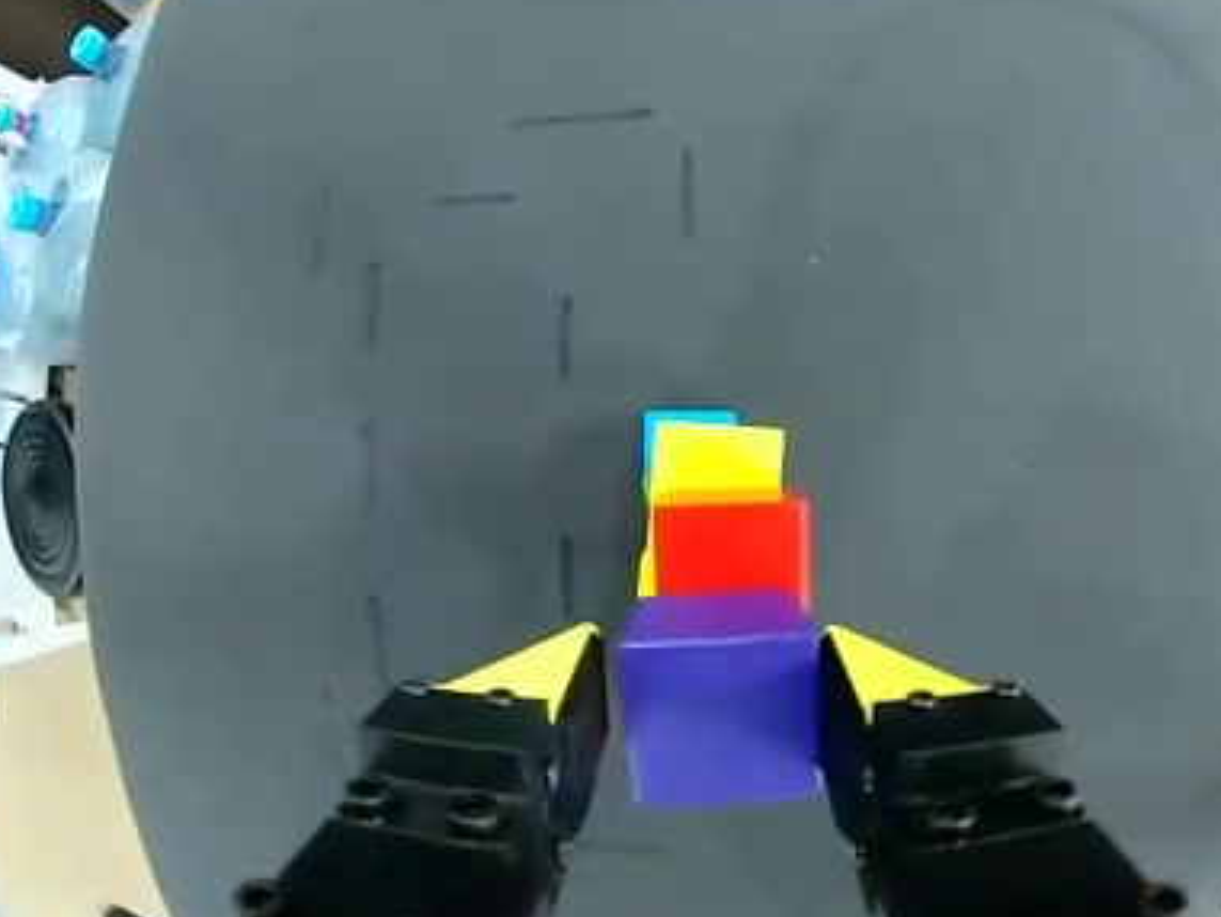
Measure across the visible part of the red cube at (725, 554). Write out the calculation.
Real size ~ 2.9 cm
Edges: (653, 559), (807, 550)
Size in the image = sqrt((807 - 653)**2 + (559 - 550)**2) = 154 px
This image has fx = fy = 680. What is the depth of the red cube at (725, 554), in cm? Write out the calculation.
Depth = focal length * real size / size in the image = 680 * 2.9 / 154 = 12.8 cm
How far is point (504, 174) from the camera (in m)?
0.255
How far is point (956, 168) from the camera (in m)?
0.251
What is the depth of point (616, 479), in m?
0.244
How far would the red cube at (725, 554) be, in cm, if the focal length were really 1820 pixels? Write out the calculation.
Depth = focal length * real size / size in the image = 1820 * 2.9 / 154 = 34.3 cm
